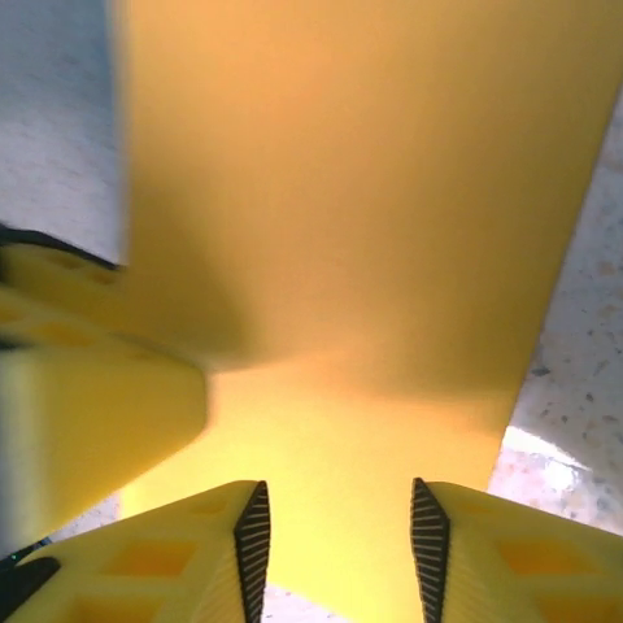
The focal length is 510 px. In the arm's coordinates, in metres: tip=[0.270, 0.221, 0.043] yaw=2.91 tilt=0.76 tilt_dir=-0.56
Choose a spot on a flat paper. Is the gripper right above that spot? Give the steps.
Flat paper: at (373, 195)
Spot straight below the gripper: (434, 442)
Gap right in the image ≈ -0.013 m
Gap up in the image ≈ 0.055 m
Image right, in the arm's axes = (cos(yaw), sin(yaw)) = (cos(2.91), sin(2.91)) = (-0.973, 0.230)
Image up, in the arm's axes = (-sin(yaw), cos(yaw)) = (-0.230, -0.973)
Move = gap right · image right + gap up · image up = -0.013 · (-0.973, 0.230) + 0.055 · (-0.230, -0.973) = (0.000, -0.057) m
New position = tip + move = (0.270, 0.221) + (0.000, -0.057) = (0.270, 0.164) m
Distance to move = √(0.000² + (-0.057)²) = 0.057 m
Lined up (within 0.02 m)? 0.057 ≥ 0.02, so no
